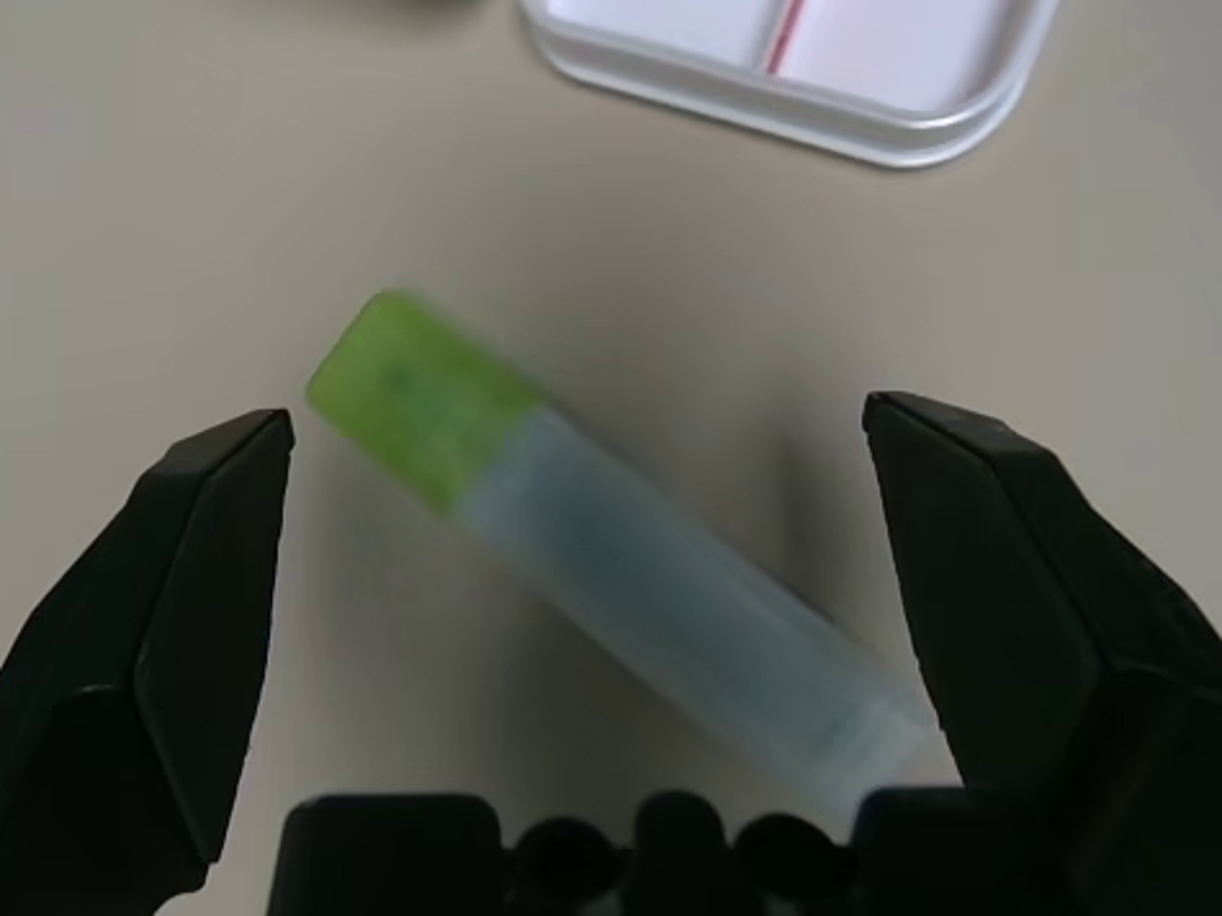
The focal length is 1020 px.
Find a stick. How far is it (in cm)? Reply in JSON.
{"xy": [582, 549], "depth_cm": 16.5}
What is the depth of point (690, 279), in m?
0.17
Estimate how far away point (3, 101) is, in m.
0.21
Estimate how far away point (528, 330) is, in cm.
18.0
